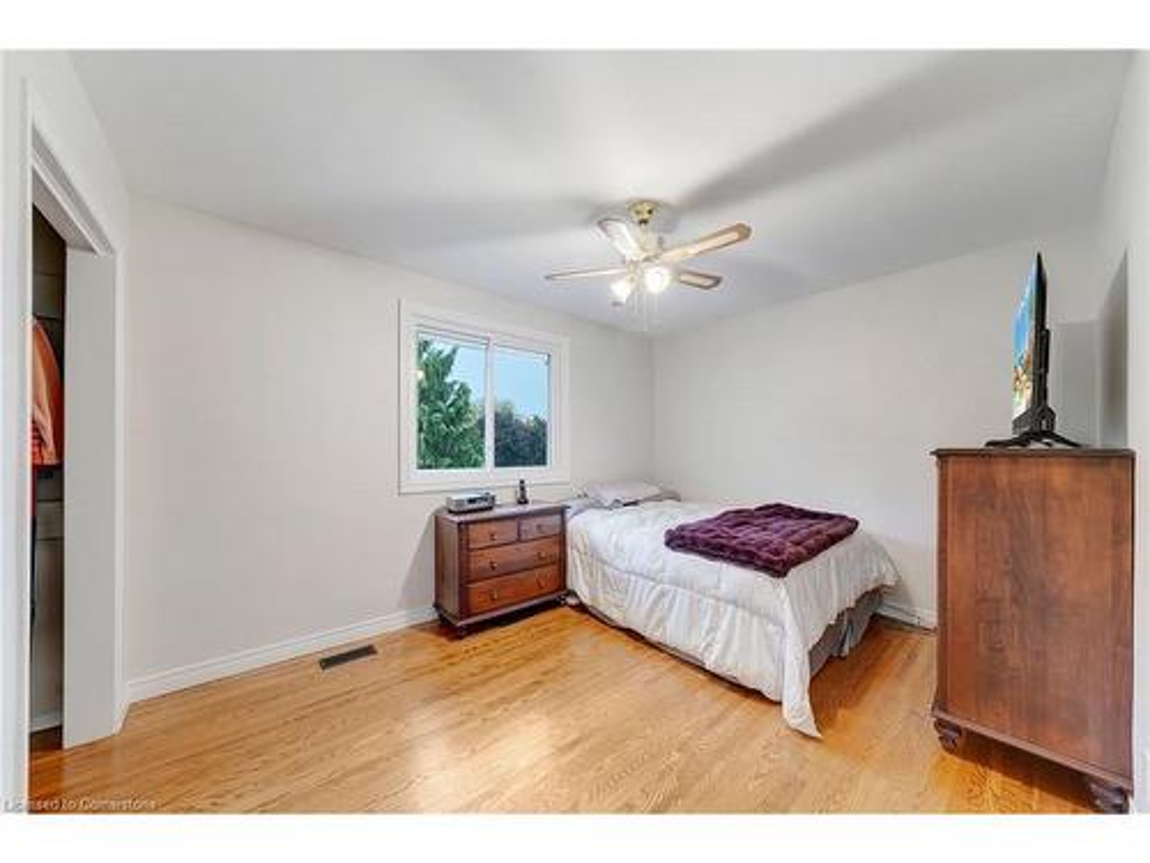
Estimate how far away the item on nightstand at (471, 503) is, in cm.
295.1
